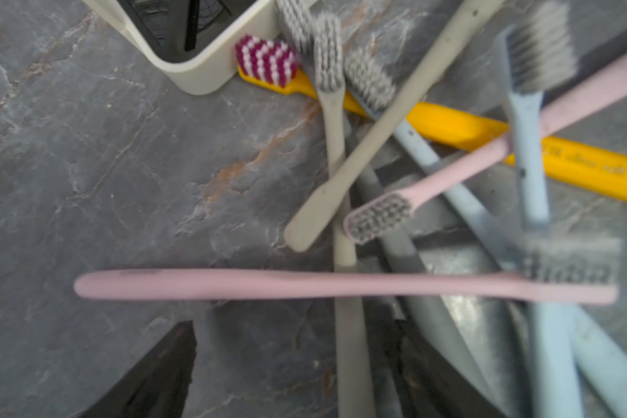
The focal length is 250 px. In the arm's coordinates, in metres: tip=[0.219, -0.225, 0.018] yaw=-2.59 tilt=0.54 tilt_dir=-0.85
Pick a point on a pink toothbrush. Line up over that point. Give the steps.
Pink toothbrush: pixel (118, 284)
Going straight down, the gripper lands at: (287, 329)
Offset right in the image ≈ -0.071 m
Offset up in the image ≈ 0.016 m
Image right, in the arm's axes = (cos(yaw), sin(yaw)) = (cos(-2.59), sin(-2.59)) = (-0.852, -0.524)
Image up, in the arm's axes = (-sin(yaw), cos(yaw)) = (0.524, -0.852)
Move = offset right × image right + offset up × image up = -0.071 × (-0.852, -0.524) + 0.016 × (0.524, -0.852) = (0.069, 0.024) m
Target = tip + move = (0.219, -0.225) + (0.069, 0.024) = (0.288, -0.201) m
Distance to move = √(0.069² + 0.024²) = 0.073 m
Lined up before the move (within 0.02 m)? 0.073 ≥ 0.02, so no
